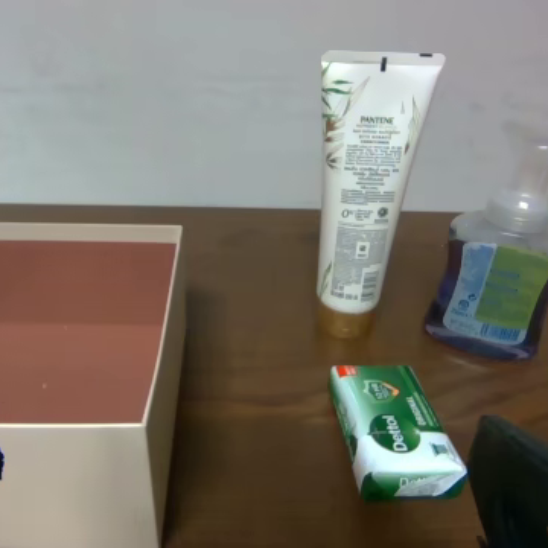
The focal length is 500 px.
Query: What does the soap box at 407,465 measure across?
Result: 5.6 centimeters
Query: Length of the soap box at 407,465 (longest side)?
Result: 8.3 centimeters
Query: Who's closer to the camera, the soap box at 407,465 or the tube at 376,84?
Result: The soap box
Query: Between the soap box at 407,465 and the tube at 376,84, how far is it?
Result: 23.0 centimeters
